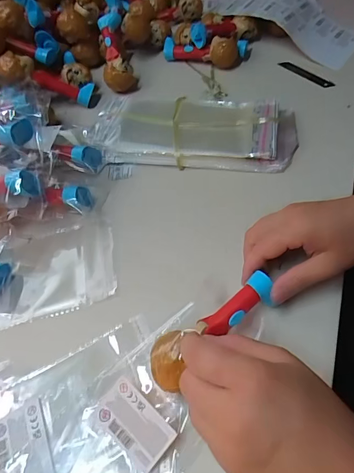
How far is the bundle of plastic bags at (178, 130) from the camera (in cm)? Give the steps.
Opposite edges: (84, 132), (298, 144)
Actual size ≈ 28.9 cm
Size in the image = sqrt((298 - 84)^2 + (144 - 132)^2) = 214 px
Focal length ≈ 340 px
Distance = focal length * actual size / size in the image = 340 * 28.9 / 214 = 45.9 cm
